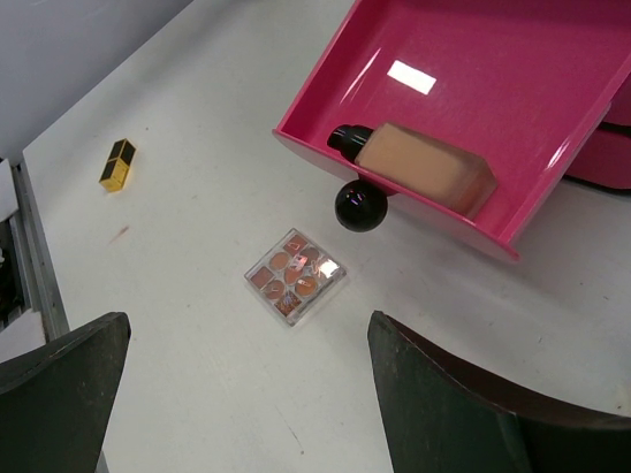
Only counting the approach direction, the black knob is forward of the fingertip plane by 11.1 cm.
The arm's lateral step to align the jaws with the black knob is 5.9 cm right.
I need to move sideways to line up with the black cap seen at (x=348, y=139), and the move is 5.5 cm right.
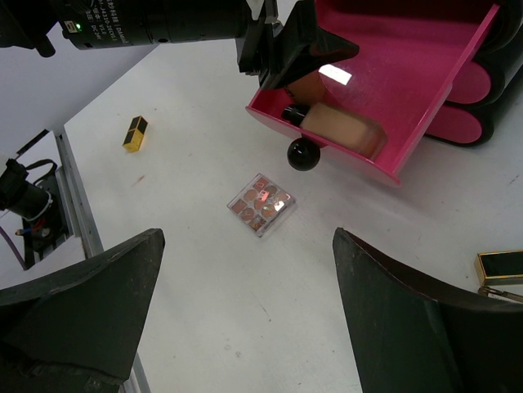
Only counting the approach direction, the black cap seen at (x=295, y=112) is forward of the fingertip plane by 17.8 cm.
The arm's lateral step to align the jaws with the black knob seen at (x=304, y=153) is 4.3 cm right.
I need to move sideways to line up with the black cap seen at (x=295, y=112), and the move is 3.7 cm right.
